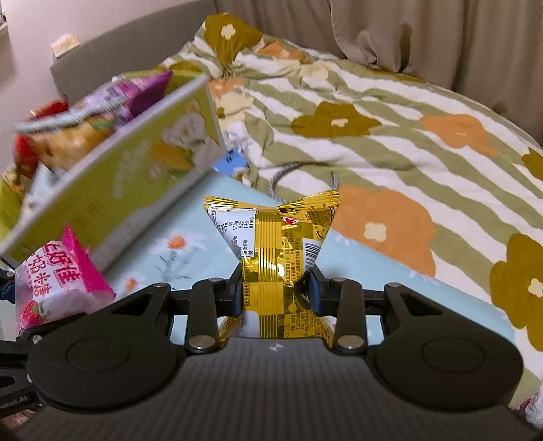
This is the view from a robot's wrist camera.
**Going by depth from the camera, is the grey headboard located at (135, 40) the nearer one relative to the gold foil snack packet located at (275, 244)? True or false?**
False

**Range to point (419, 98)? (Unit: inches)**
29.0 inches

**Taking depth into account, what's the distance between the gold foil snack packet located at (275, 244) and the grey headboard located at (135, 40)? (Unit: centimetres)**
143.0 centimetres

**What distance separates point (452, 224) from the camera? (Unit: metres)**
0.438 metres

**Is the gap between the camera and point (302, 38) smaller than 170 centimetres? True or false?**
True

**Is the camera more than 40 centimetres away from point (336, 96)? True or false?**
True

